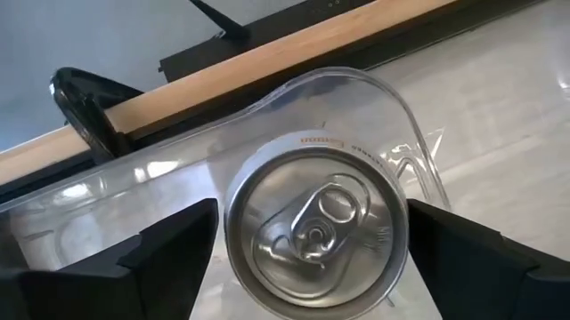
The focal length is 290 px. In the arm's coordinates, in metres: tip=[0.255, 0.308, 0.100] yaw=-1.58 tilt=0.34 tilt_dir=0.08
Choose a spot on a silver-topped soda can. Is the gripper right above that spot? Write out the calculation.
Silver-topped soda can: at (317, 226)
Spot straight below the gripper: (313, 213)
Gap right in the picture ≈ 0.000 m
Gap up in the picture ≈ -0.001 m
Picture right, in the arm's axes = (cos(yaw), sin(yaw)) = (cos(-1.58), sin(-1.58)) = (-0.009, -1.000)
Picture up, in the arm's axes = (-sin(yaw), cos(yaw)) = (1.000, -0.009)
Move = gap right × picture right + gap up × picture up = 0.000 × (-0.009, -1.000) + (-0.001) × (1.000, -0.009) = (-0.001, 0.000) m
Goal = tip + move = (0.255, 0.308) + (-0.001, 0.000) = (0.254, 0.308) m
Length of the move = √((-0.001)² + 0.000²) = 0.001 m
Lined up (within 0.02 m)? 0.001 < 0.02, so yes
